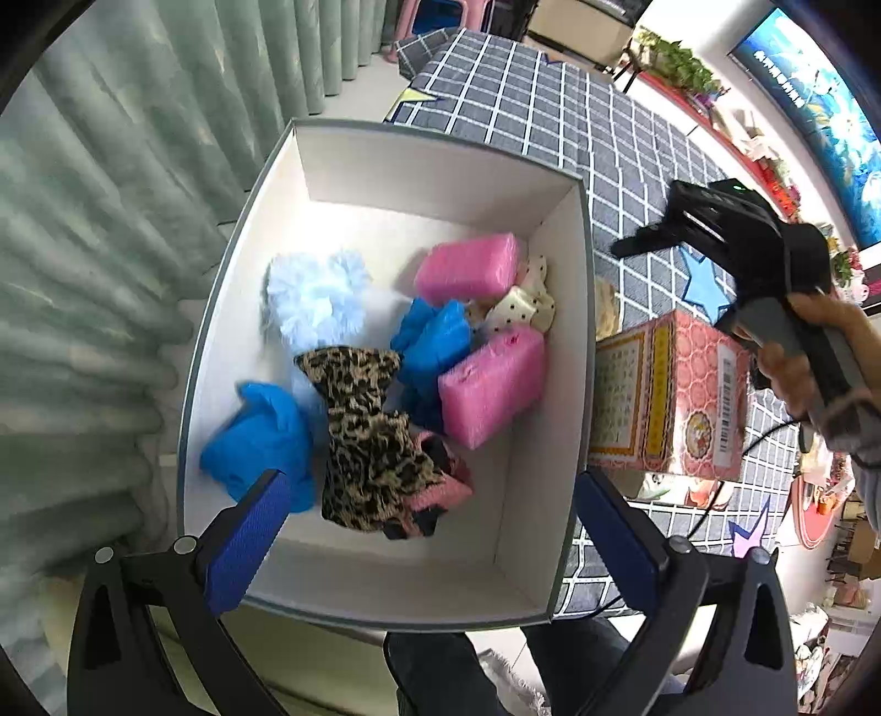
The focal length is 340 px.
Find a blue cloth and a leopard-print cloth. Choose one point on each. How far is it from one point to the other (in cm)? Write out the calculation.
Blue cloth: at (267, 436), depth ≈ 16.6 cm
Leopard-print cloth: at (374, 463), depth ≈ 15.2 cm
Difference in the image plane ≈ 6.3 cm
Depth difference = 16.6 - 15.2 = 1.4 cm
Straight-line distance = √(difference in the image plane² + depth difference²) = √(6.3² + 1.4²) = 6.5 cm
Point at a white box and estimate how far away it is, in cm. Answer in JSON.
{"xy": [390, 192], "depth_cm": 24.1}
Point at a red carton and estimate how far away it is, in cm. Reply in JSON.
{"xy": [671, 379], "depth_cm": 12.4}
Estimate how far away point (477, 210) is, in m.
0.25
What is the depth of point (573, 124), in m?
0.32
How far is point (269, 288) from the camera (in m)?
0.20
